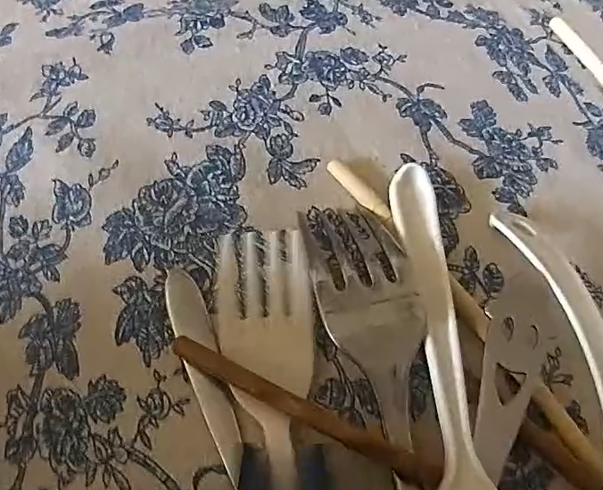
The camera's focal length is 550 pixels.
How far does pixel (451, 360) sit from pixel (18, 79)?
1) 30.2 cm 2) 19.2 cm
2
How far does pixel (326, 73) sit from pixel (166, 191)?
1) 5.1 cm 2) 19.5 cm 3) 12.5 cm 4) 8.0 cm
4
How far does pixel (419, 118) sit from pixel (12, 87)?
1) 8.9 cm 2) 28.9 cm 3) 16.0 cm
3
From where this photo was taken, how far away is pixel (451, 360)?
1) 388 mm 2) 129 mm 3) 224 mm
2
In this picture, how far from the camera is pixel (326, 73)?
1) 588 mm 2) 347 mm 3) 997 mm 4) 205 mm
4
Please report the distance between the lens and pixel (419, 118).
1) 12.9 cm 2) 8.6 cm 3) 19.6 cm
3
